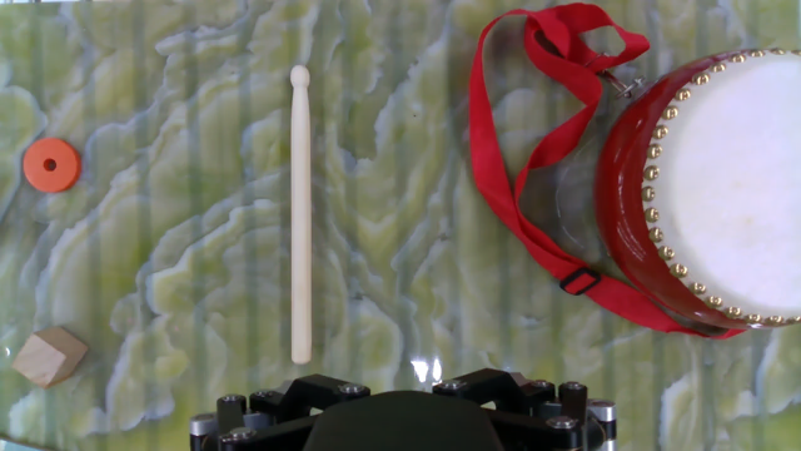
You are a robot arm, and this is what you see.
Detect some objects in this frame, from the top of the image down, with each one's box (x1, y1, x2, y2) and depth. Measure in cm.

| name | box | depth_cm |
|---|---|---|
| red drum | [469, 4, 801, 338] | 33.6 |
| wooden drumstick | [290, 65, 312, 365] | 43.2 |
| orange round block | [23, 138, 81, 193] | 44.0 |
| wooden block | [13, 327, 88, 388] | 41.3 |

